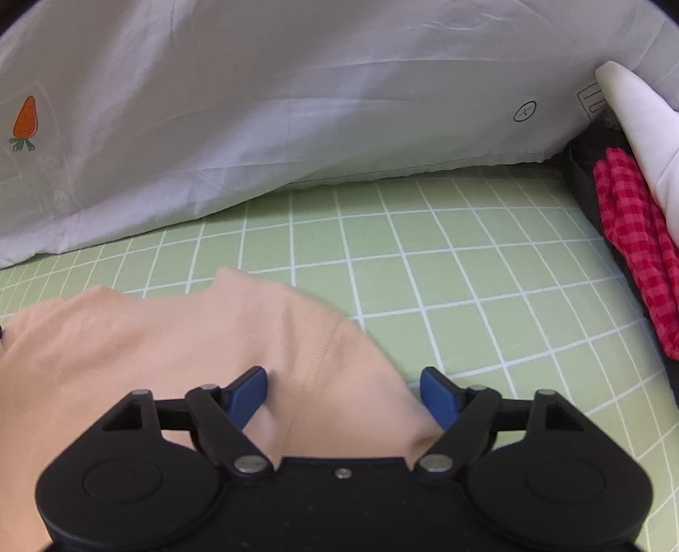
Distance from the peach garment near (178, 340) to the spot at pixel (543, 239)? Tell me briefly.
That's roughly 0.273 m.
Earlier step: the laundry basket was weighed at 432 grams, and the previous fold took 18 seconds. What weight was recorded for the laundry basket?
The laundry basket was recorded at 432 grams.
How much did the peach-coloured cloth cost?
The photo doesn't show what the peach-coloured cloth cost, so I can't tell.
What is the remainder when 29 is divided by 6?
The remainder is 5, because 6 times 4 is 24 and 29 minus 24 is 5.
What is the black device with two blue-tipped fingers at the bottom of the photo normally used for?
Gripping and picking things up
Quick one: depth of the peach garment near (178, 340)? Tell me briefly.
It's about 0.154 m away.
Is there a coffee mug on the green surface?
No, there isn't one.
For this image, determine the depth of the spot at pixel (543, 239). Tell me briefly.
Its depth is about 0.223 m.
